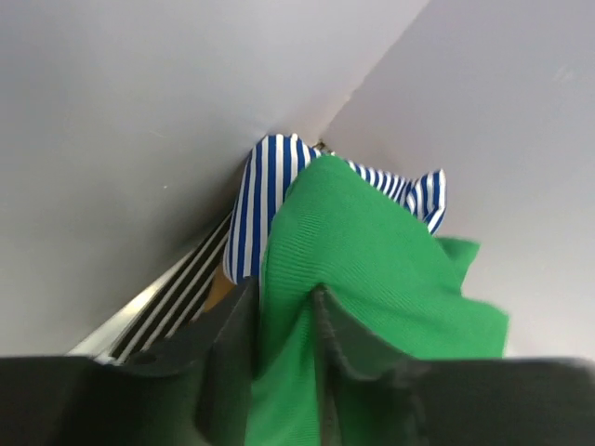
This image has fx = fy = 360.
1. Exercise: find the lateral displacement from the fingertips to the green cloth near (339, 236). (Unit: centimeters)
right: 2.4
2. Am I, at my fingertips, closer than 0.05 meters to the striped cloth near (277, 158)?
no
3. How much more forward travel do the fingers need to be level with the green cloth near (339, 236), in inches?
0.8
